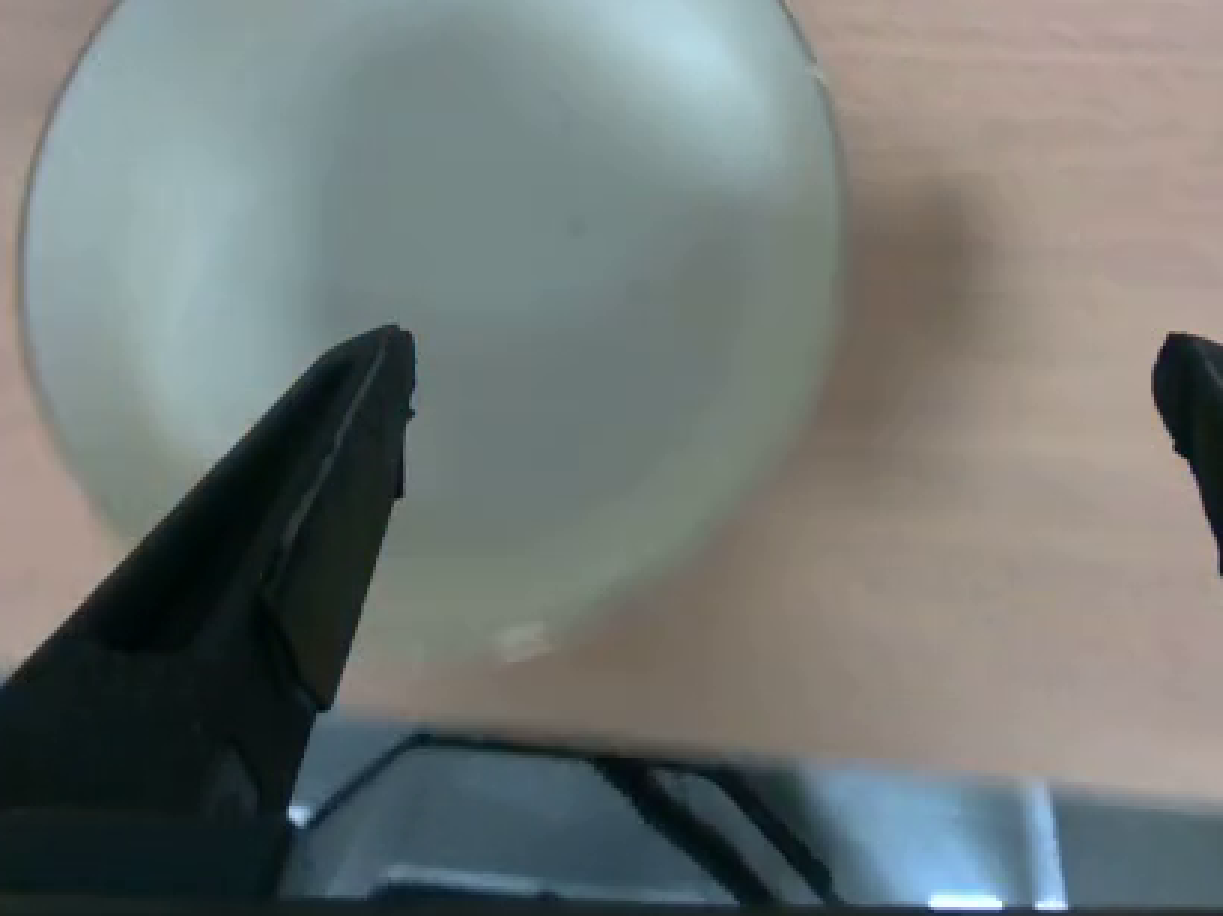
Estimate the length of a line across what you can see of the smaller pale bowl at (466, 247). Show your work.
Actual span ≈ 15.1 cm
Edges: (76, 72), (808, 402)
Apparent span = √((808 - 76)² + (402 - 72)²) = 803 px
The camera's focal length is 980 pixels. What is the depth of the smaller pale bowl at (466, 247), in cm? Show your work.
Depth = focal length · actual span / apparent span = 980 · 15.1 / 803 = 18.4 cm
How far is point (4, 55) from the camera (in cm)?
22.0
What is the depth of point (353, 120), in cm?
20.2
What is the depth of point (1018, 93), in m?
0.192
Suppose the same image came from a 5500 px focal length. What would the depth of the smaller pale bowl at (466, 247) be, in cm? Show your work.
Depth = focal length · actual span / apparent span = 5500 · 15.1 / 803 = 103.4 cm
